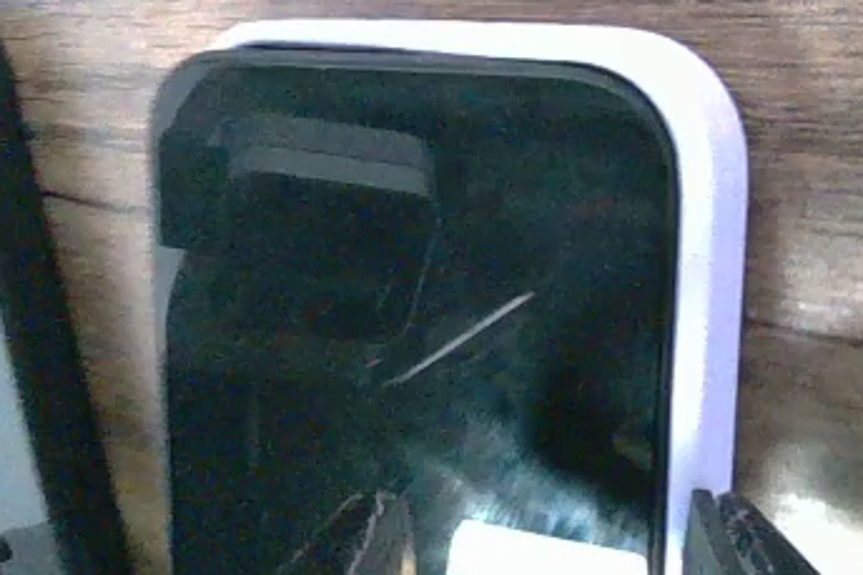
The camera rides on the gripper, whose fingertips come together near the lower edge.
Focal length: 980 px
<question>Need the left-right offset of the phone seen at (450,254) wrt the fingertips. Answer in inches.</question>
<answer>0.4 inches left</answer>
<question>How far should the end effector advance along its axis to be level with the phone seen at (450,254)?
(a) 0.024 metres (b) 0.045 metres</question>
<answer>a</answer>
